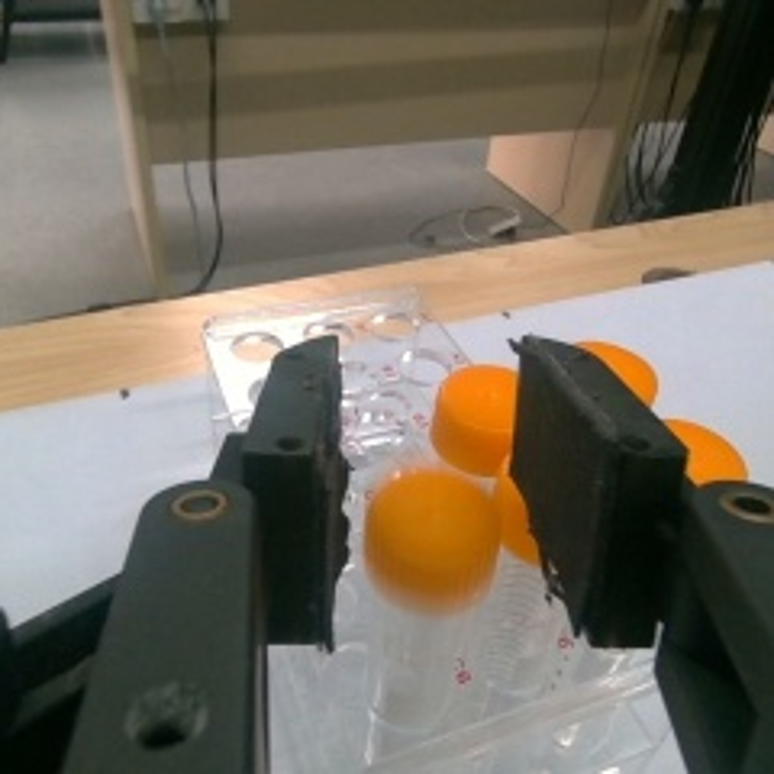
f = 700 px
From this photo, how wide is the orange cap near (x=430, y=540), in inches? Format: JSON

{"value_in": 0.7}

